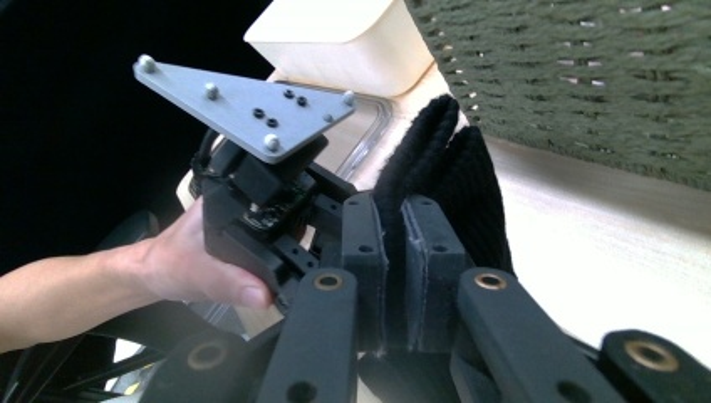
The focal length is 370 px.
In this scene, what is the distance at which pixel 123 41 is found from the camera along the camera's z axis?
108.4 cm

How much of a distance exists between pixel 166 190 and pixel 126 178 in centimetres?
13.4

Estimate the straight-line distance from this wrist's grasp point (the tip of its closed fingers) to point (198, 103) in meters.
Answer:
0.088

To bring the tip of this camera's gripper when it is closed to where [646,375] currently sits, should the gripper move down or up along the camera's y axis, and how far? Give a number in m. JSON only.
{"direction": "down", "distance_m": 0.018}

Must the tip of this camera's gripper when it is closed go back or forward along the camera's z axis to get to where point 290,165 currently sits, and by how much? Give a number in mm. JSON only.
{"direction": "forward", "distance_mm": 52}

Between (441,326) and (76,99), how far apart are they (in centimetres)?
133.8

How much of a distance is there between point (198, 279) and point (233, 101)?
4.08 inches

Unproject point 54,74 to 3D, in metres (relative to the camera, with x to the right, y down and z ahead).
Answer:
(-0.848, -0.353, 1.020)

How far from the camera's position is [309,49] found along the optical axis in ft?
1.171

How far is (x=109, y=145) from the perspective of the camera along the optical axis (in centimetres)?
115.9

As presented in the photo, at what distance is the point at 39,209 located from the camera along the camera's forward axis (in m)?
1.112

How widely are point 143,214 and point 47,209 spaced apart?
981 mm

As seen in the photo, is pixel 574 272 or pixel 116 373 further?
pixel 116 373

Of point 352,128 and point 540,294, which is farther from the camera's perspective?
point 352,128

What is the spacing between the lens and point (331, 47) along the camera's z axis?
32.1 cm

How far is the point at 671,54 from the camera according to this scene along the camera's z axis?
126mm

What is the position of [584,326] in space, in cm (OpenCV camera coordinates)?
(10.4, 5.7, 16.3)

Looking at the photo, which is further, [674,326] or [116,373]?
[116,373]

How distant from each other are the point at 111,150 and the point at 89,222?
258mm

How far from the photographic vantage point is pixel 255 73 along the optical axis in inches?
53.52

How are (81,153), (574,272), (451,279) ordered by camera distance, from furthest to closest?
(81,153), (574,272), (451,279)

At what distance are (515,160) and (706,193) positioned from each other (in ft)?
0.299

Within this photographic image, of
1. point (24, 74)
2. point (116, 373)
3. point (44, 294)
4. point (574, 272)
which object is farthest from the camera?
point (116, 373)

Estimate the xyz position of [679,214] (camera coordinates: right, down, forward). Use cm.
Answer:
(14.8, 0.6, 16.4)

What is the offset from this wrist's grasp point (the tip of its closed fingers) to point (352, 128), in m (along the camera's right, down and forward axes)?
(-0.011, -0.076, 0.242)

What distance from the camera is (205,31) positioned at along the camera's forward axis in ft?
3.966

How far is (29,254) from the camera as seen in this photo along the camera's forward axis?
1138 millimetres
